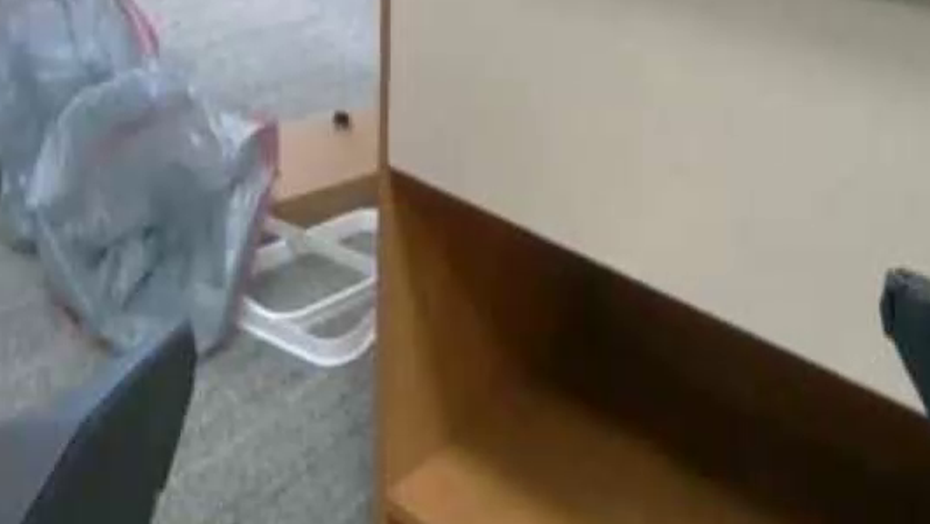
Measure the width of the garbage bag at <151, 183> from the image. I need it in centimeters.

24.2 centimetres

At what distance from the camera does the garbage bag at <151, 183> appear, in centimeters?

95.8 centimetres

